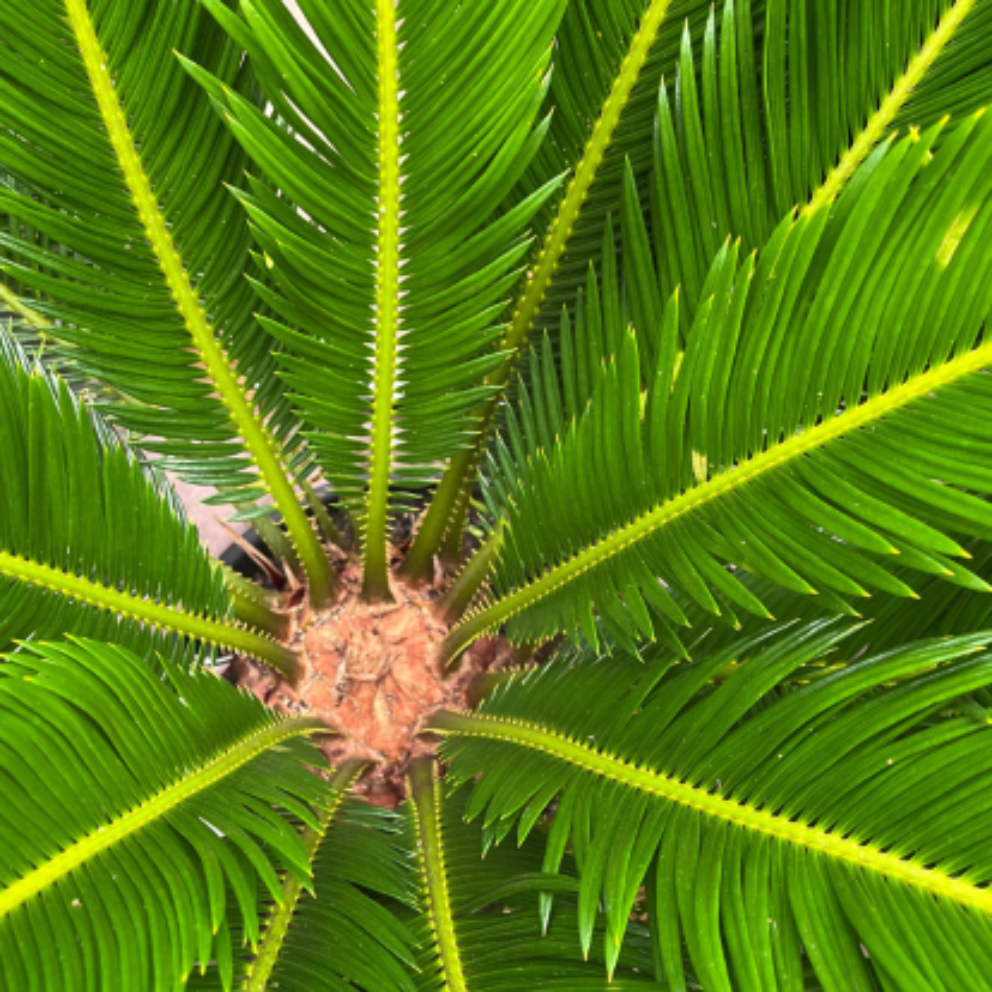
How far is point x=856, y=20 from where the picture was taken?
25.1 inches.

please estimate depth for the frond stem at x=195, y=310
27.4 inches.

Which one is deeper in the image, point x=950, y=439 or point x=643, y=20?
Point x=643, y=20.

